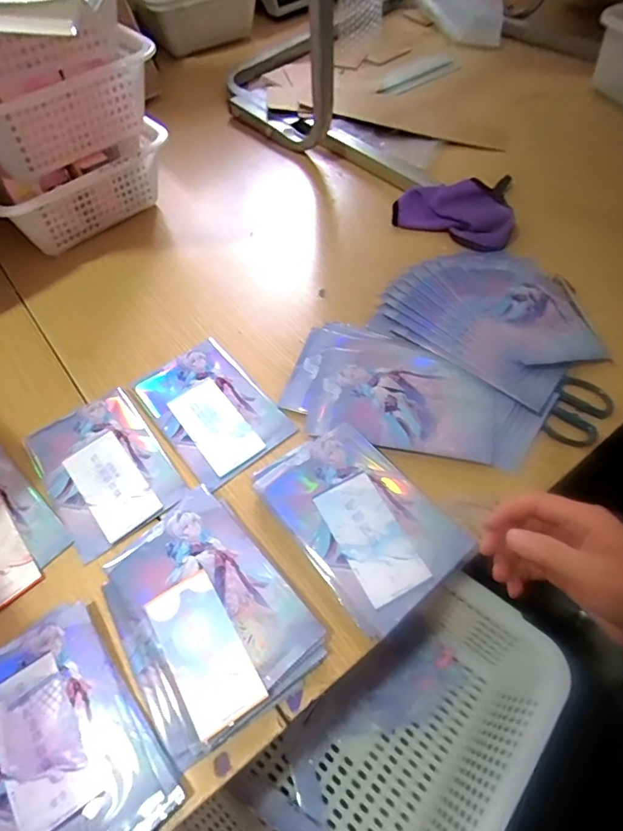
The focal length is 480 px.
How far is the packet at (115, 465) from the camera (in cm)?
51.5
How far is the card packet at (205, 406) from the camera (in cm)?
55.1
